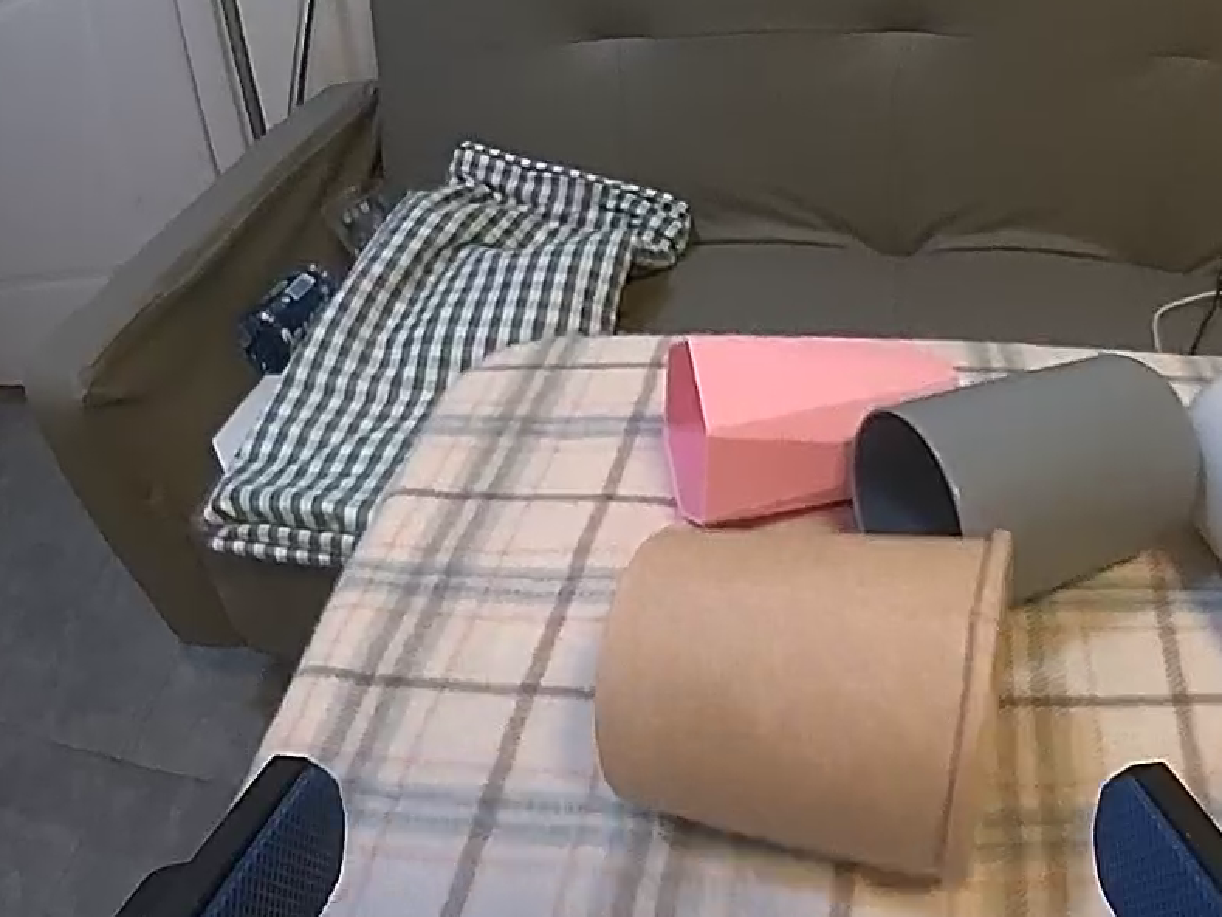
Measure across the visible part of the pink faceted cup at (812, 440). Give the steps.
Real size: about 5.9 cm
Edges: (812, 336), (812, 510)
Apparent size = 510 - 336 = 174 px
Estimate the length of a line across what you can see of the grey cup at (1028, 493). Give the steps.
Real size: about 6.7 cm
Edges: (1000, 379), (1052, 591)
Apparent size = sqrt((1052 - 1000)^2 + (591 - 379)^2) = 218 px
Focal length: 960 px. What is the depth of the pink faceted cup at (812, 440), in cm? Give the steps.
Distance from the camera = focal length * real size / apparent size = 960 * 5.9 / 174 = 32.6 cm
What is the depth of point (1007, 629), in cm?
29.6
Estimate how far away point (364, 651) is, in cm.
29.9
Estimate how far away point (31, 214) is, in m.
1.24
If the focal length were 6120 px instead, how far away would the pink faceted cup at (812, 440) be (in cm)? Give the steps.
Distance from the camera = focal length * real size / apparent size = 6120 * 5.9 / 174 = 207.5 cm
